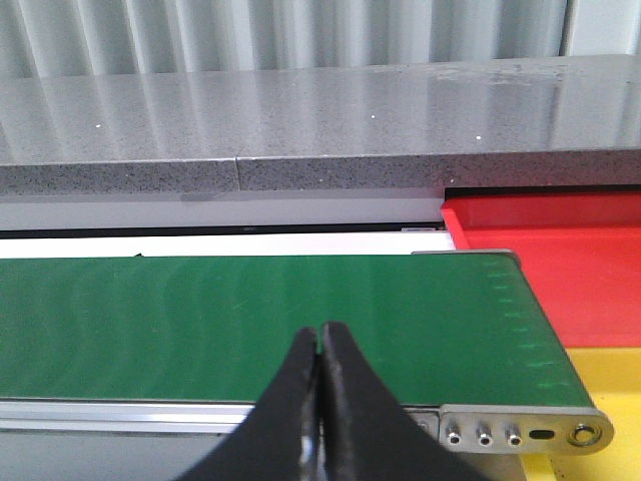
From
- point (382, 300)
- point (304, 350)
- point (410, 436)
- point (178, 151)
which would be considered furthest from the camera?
point (178, 151)

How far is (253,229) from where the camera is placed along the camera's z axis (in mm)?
574

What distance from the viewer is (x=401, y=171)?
507 millimetres

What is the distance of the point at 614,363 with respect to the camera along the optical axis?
32.0 cm

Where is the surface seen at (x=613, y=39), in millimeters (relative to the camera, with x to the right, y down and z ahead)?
(533, -351, 911)

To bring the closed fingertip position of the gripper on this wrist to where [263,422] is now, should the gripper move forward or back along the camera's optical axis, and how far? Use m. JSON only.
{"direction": "back", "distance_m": 0.042}

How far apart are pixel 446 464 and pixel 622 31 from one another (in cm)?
106.9

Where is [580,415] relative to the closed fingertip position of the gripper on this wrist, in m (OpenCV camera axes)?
(0.117, 0.053, 0.110)

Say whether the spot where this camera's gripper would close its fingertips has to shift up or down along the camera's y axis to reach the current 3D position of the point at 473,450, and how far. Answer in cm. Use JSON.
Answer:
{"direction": "down", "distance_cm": 7.4}

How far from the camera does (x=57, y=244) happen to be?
0.55 m

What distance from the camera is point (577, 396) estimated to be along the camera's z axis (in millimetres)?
240

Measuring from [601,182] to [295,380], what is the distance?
1.623 feet

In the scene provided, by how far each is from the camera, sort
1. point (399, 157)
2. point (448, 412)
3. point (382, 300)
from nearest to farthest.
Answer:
point (448, 412), point (382, 300), point (399, 157)

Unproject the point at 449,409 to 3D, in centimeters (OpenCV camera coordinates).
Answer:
(6.0, 8.6, 23.7)

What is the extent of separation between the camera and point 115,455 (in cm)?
27.2

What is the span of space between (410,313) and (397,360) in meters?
0.04

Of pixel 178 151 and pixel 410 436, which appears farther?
pixel 178 151

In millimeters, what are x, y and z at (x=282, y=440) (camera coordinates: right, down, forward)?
(-6, 30, 70)

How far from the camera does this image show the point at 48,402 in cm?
26.1

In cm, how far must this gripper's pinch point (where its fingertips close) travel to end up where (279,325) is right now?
19.3

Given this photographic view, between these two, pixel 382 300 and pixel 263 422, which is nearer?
pixel 263 422

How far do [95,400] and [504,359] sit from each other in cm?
21.8

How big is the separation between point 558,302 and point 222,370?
29.1cm

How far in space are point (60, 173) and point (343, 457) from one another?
569mm

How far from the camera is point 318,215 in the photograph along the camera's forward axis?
56.2 cm

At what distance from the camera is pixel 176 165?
20.81 inches

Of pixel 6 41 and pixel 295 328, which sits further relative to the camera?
pixel 6 41
